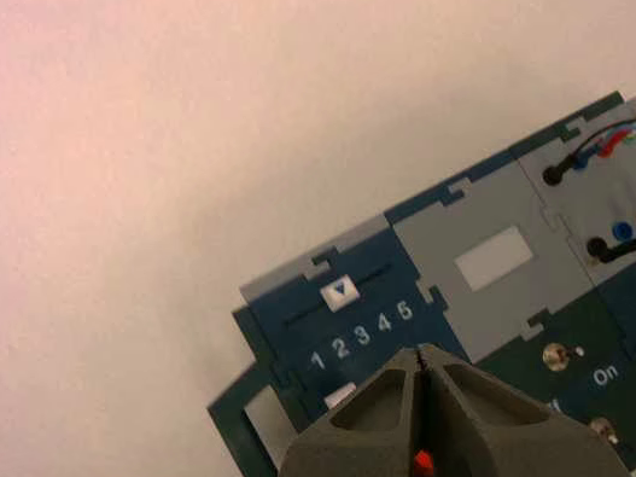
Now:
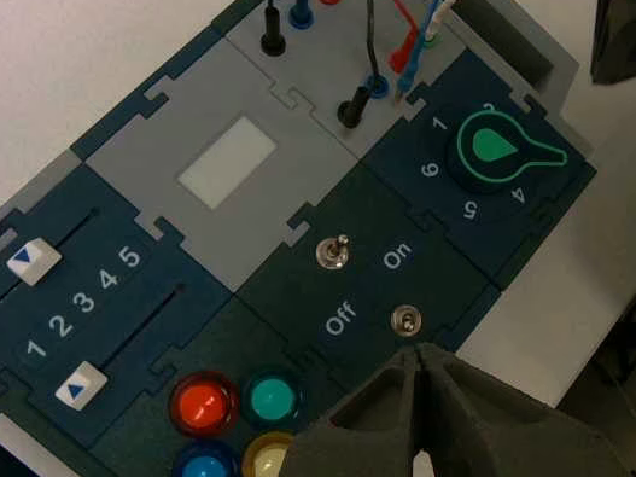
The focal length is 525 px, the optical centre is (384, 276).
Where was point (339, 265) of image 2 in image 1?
[558, 368]
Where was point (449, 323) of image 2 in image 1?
[631, 444]
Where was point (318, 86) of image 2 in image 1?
[577, 218]
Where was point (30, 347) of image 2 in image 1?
[314, 357]
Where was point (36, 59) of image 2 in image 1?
[337, 123]
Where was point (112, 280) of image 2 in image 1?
[387, 325]
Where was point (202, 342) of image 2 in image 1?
hidden
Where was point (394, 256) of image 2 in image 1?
[602, 374]
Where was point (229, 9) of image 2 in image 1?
[526, 140]
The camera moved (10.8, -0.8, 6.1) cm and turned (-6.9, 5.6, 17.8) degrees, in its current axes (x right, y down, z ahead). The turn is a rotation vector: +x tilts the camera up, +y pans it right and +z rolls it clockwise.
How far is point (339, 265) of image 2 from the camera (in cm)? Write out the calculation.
Same point in image 1: (558, 368)
Lens distortion: small
Corrected for the turn = (558, 368) rotated by (6.9, -5.6, -17.8) degrees = (512, 256)
Parallax in x = 512 - 339 = 173 px
Pixels from centre = 512 - 384 = 128 px
Depth = (focal length · move right - pixels from centre · move ahead) / parallax = (525 · 10.8 - 128 · 6.1) / 173 = (5670 - 780.8) / 173 = 4889.2 / 173 = 28.3 cm
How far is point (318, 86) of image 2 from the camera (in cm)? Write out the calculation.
Same point in image 1: (577, 218)
Lens distortion: small
Corrected for the turn = (577, 218) rotated by (6.9, -5.6, -17.8) degrees = (489, 108)
Parallax in x = 489 - 318 = 171 px
Pixels from centre = 489 - 384 = 105 px
Depth = (focal length · move right - pixels from centre · move ahead) / parallax = (525 · 10.8 - 105 · 6.1) / 171 = (5670 - 640.5) / 171 = 5029.5 / 171 = 29.4 cm
